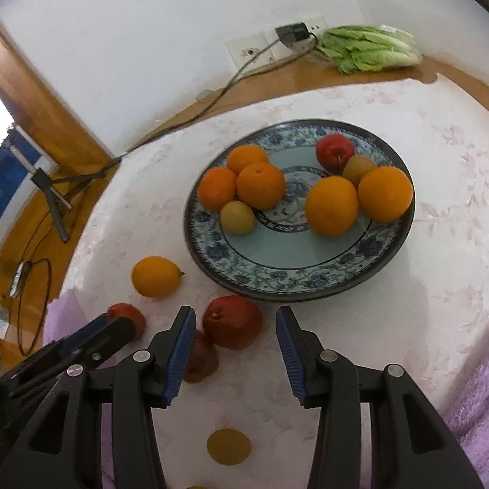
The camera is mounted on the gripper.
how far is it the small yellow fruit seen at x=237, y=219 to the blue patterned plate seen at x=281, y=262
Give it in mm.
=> 41 millimetres
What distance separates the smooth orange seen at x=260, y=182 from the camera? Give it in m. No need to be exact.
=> 0.15 metres
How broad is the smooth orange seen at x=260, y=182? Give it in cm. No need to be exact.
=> 3 centimetres
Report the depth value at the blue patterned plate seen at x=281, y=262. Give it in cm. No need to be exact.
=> 15 centimetres
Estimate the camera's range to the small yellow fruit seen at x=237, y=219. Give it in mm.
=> 157 millimetres
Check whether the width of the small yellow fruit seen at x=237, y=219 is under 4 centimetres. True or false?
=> true
